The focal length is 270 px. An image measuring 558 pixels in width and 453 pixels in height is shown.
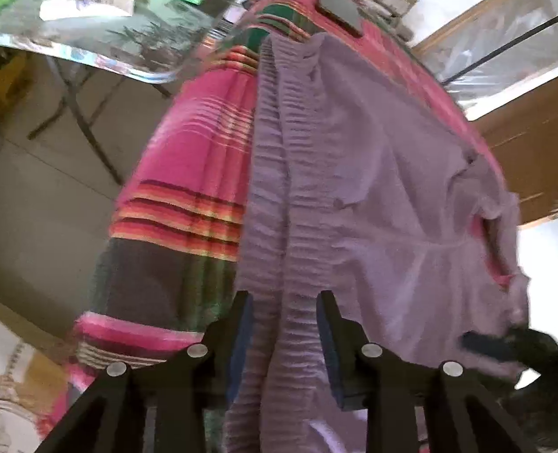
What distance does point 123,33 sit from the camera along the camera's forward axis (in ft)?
0.84

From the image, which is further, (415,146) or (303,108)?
(415,146)

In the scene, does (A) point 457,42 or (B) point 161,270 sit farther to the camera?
(A) point 457,42

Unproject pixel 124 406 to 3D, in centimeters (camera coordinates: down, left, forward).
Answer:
(4.9, 4.2, 5.3)

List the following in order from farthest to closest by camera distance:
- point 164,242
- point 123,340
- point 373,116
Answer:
1. point 373,116
2. point 164,242
3. point 123,340

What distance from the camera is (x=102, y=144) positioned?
0.72 m

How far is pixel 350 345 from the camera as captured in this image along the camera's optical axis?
0.08m

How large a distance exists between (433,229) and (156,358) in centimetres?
23.3

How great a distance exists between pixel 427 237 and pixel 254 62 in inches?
7.96

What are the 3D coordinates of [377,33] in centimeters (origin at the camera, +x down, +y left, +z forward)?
(-33.0, -16.5, 35.5)

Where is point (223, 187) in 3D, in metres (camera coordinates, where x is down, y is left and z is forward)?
(-0.020, 0.030, 0.141)

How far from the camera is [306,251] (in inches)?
5.67

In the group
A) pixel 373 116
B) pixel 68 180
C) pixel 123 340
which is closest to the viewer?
pixel 123 340

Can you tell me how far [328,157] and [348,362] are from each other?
12.7 cm

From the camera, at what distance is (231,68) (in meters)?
0.17

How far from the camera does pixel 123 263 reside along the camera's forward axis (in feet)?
0.35

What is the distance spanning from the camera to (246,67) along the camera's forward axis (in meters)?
0.17

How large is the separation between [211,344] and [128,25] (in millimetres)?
418

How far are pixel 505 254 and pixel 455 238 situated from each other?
0.660 feet

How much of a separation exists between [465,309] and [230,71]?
0.32 metres

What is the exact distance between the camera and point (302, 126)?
0.543 ft

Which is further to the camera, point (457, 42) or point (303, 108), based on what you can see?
point (457, 42)

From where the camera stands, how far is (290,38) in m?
0.21
